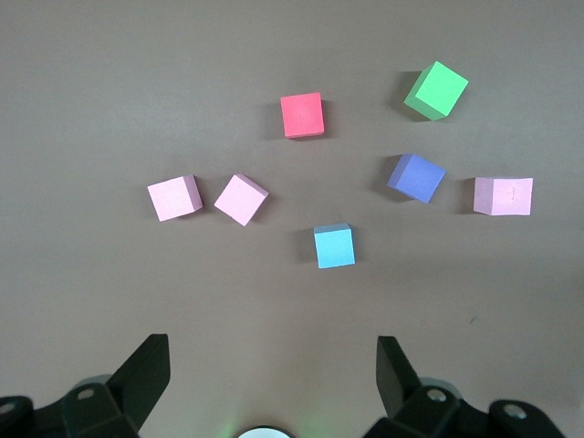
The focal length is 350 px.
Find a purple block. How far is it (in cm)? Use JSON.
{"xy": [175, 196], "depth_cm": 56.8}
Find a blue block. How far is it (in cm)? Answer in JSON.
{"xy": [333, 239], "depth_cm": 57.9}
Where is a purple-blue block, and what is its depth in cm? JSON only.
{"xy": [416, 177], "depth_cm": 56.4}
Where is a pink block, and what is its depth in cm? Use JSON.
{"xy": [242, 196], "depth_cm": 56.8}
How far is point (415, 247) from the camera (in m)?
0.64
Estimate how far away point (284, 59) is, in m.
0.59
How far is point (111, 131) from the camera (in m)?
0.61
